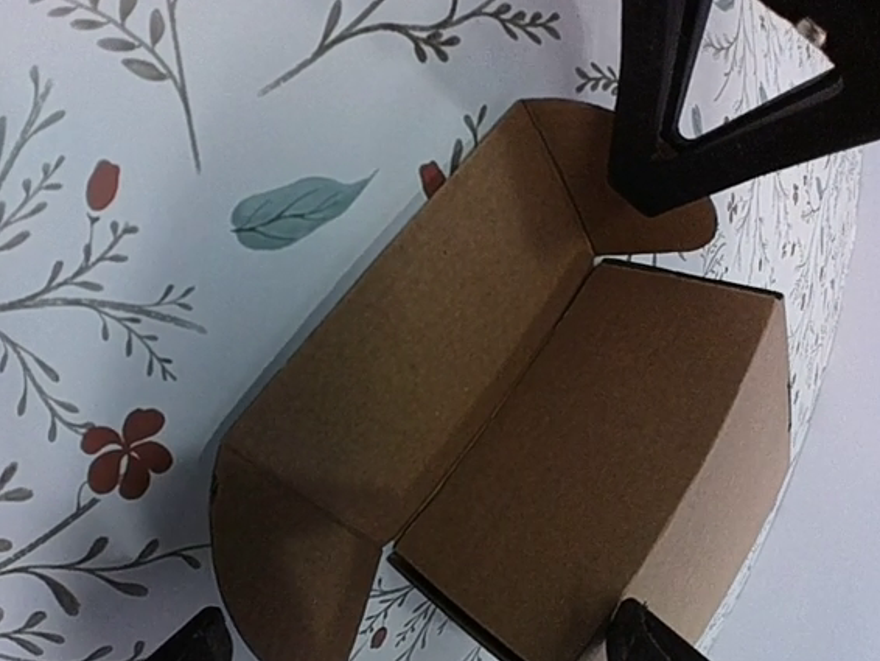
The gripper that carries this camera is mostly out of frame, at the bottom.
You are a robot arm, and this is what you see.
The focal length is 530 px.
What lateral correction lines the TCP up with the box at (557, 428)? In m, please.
About 0.035 m right.
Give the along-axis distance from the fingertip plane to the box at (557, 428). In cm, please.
4.6 cm more.
